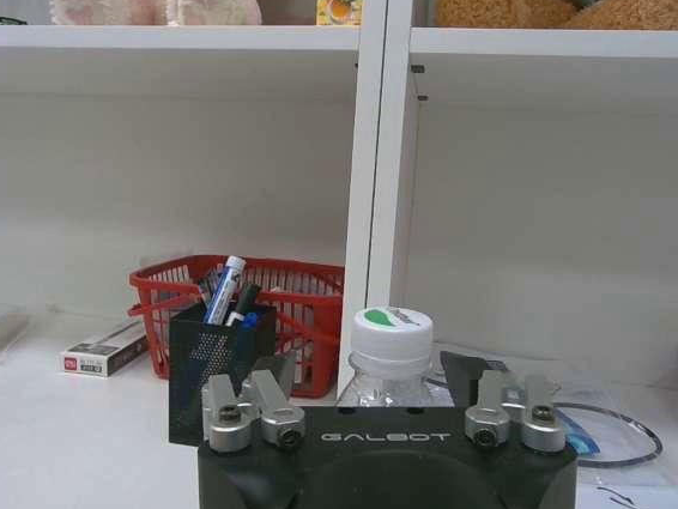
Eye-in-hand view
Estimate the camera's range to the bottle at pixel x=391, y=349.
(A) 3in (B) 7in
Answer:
(B) 7in
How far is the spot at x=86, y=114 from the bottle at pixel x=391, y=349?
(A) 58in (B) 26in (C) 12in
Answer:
(B) 26in
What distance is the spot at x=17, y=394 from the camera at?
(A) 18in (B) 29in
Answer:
(A) 18in
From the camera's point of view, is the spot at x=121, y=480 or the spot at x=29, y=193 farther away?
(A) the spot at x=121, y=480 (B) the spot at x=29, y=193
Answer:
(B) the spot at x=29, y=193
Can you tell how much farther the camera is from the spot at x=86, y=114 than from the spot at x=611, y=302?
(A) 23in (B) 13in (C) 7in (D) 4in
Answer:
(D) 4in
